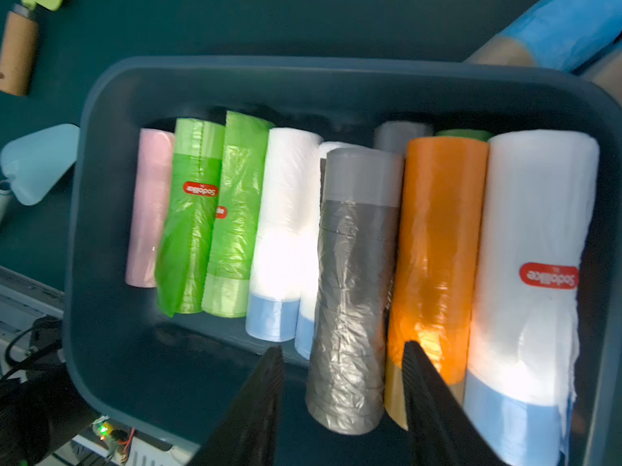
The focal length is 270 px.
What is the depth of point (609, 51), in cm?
17.3
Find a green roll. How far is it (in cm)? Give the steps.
Location: (199, 136)
Edges: (167, 215), (213, 222)
Size in pixels = √((213 - 167)² + (222 - 215)²) = 47 px
Physical size ≈ 3.6 cm
Distance = focal length × physical size / size in pixels = 270 × 3.6 / 47 = 20.7 cm
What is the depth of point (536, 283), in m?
0.129
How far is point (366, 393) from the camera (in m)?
0.153
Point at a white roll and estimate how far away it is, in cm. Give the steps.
Location: (292, 170)
Edges: (257, 231), (305, 237)
Size in pixels = √((305 - 257)² + (237 - 231)²) = 48 px
Physical size ≈ 3.7 cm
Distance = focal length × physical size / size in pixels = 270 × 3.7 / 48 = 20.8 cm
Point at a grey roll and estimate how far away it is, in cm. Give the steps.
Location: (362, 185)
Edges: (319, 288), (387, 293)
Size in pixels = √((387 - 319)² + (293 - 288)²) = 68 px
Physical size ≈ 4.0 cm
Distance = focal length × physical size / size in pixels = 270 × 4.0 / 68 = 15.9 cm
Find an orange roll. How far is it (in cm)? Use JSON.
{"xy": [446, 162], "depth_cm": 14.6}
